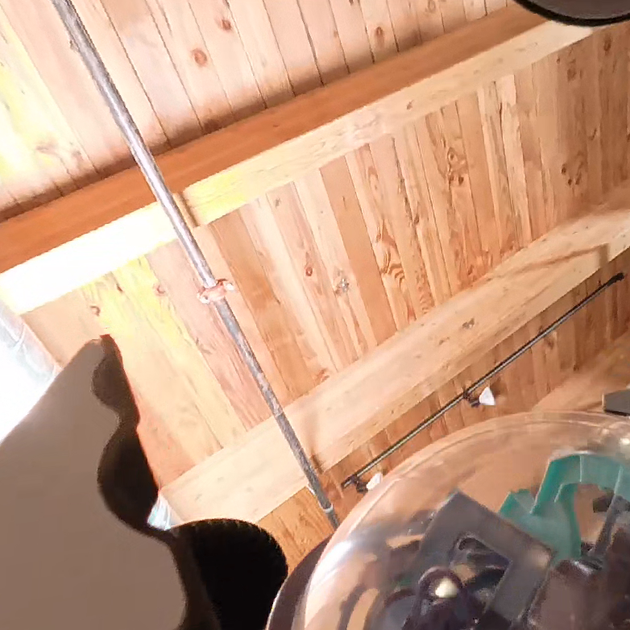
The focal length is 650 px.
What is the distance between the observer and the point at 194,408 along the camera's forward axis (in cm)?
299.8

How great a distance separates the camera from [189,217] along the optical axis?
227.6 centimetres

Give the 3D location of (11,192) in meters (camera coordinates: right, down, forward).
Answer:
(-0.890, -0.363, 2.416)

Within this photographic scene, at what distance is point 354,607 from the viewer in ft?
0.526

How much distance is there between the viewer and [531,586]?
0.144m

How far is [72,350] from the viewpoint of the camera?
267.4 cm

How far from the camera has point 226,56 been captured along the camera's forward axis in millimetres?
2563

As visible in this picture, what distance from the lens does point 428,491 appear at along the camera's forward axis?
0.175 metres

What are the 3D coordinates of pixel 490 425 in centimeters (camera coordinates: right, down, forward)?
(5.4, 3.4, 18.8)

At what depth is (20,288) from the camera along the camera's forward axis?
212.7 cm

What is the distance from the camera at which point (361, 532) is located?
17.8 centimetres
